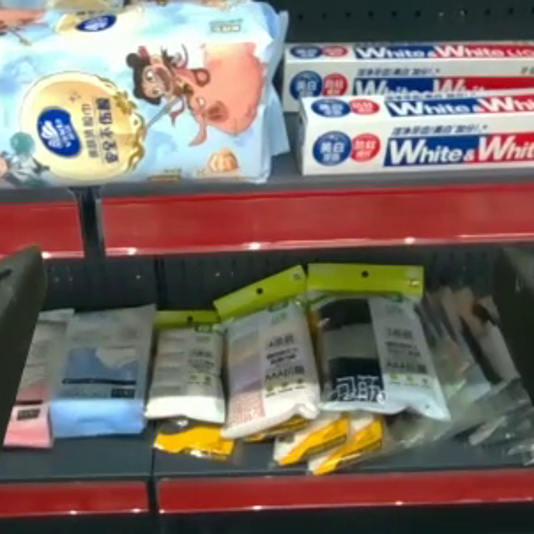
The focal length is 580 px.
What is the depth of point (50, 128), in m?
0.374
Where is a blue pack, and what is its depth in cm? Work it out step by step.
Pixel: (124, 94)
Edges: (104, 12), (109, 180)
Size in the image = √((109 - 104)² + (180 - 12)²) = 168 px
True size ≈ 10.4 cm
Distance = focal length · true size / size in the image = 580 · 10.4 / 168 = 35.9 cm
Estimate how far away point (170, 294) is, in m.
0.868
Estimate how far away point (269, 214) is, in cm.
40.8
